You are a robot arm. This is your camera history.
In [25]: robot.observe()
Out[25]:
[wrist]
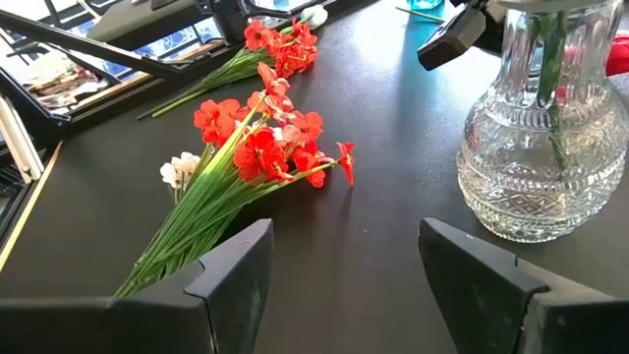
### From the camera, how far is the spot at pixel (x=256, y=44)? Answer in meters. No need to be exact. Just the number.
0.47

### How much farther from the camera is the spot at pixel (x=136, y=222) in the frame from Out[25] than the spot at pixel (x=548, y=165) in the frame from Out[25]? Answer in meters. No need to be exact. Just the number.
0.17

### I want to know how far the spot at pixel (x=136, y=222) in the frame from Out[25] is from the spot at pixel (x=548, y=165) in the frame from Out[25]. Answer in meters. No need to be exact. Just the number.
0.33

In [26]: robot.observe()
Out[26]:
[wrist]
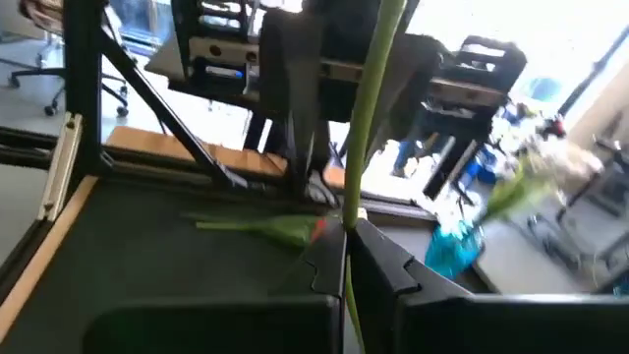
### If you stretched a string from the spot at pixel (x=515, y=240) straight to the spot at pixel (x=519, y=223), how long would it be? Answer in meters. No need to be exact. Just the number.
0.44

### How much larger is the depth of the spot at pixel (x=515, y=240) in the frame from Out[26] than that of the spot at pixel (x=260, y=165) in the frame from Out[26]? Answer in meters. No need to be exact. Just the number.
2.19

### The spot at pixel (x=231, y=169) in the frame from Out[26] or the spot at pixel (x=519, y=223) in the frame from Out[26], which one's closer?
spot at pixel (x=231, y=169) in the frame from Out[26]

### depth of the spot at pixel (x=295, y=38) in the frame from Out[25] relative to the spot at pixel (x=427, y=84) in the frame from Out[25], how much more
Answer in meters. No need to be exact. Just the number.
0.13

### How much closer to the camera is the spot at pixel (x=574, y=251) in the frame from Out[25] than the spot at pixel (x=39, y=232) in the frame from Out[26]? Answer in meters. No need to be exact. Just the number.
0.24

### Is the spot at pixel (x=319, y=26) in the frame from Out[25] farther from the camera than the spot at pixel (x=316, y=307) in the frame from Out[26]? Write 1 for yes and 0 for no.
1

